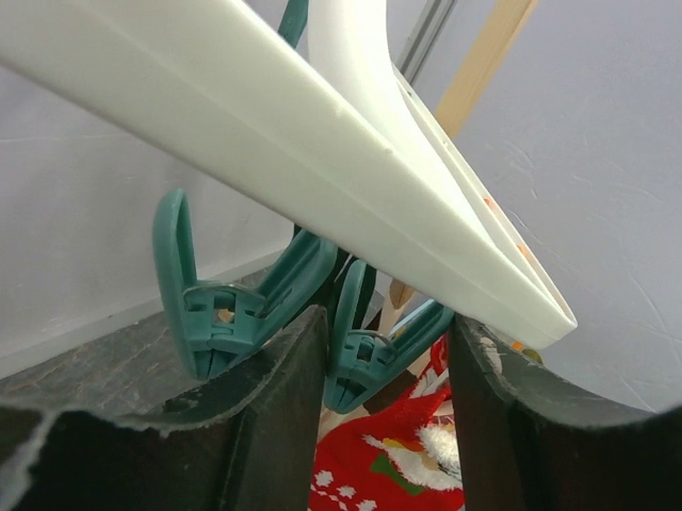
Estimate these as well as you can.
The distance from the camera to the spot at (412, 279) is 104 millimetres.
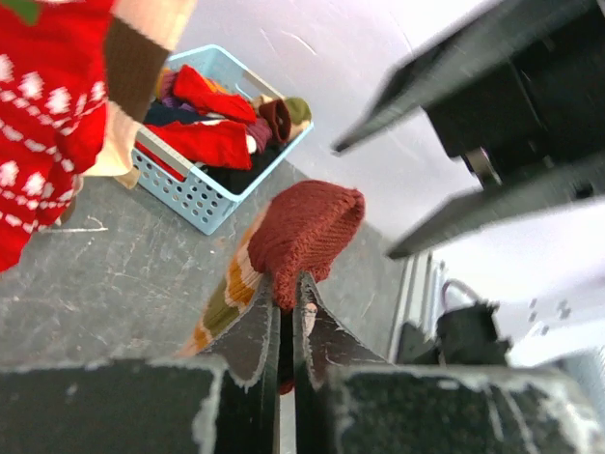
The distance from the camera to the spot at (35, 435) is 30 millimetres.
